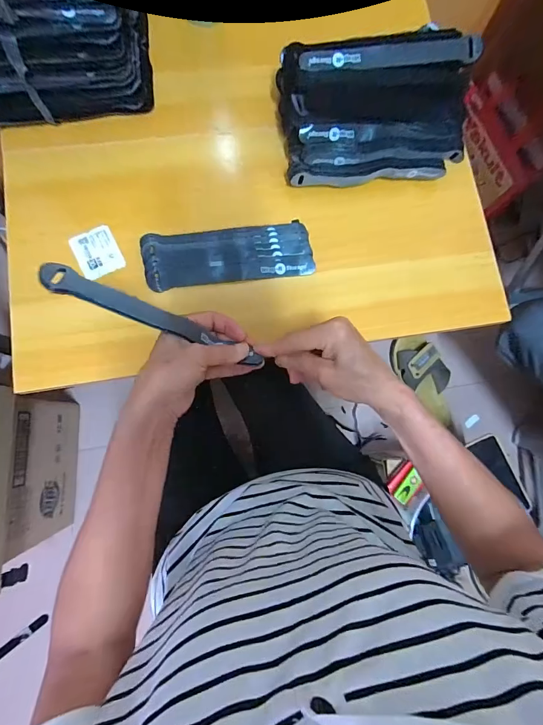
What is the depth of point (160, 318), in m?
0.307
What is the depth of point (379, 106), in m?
0.381
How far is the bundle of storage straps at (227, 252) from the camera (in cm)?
43.6
